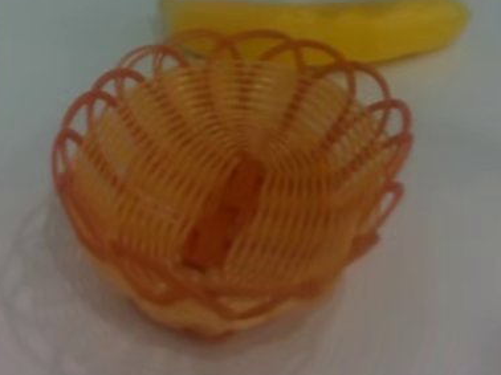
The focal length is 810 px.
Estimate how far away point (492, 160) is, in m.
0.39
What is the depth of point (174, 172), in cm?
33.7
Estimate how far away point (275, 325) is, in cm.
28.9
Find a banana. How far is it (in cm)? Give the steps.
Location: (314, 27)
Endpoints: (162, 26), (462, 29)
Size in the image = √((462 - 162)² + (29 - 26)²) = 300 px
Physical size ≈ 17.8 cm
Depth = focal length · physical size / size in the image = 810 · 17.8 / 300 = 48.1 cm
